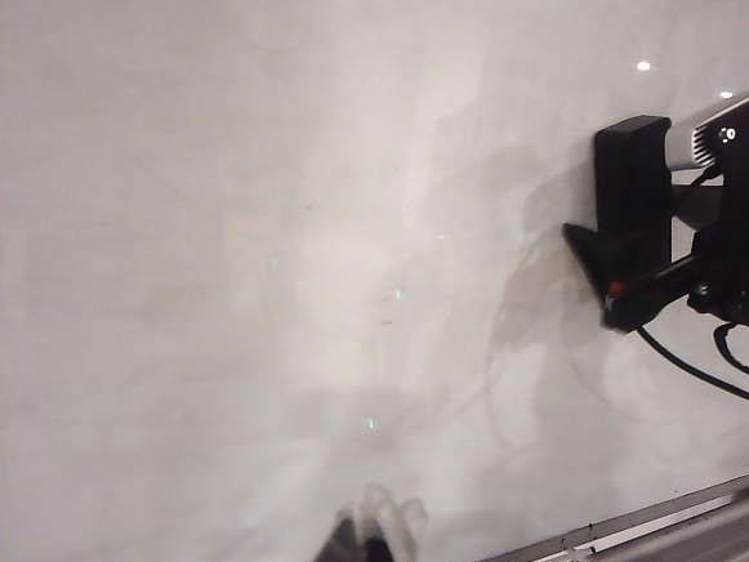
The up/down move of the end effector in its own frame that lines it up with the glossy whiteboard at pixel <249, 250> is 2.5 in up.
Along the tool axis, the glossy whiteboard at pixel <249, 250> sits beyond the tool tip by 4.7 in.
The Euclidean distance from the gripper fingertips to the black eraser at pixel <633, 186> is 11.3 in.
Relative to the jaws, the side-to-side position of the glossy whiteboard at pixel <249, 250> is 2.7 in to the left.
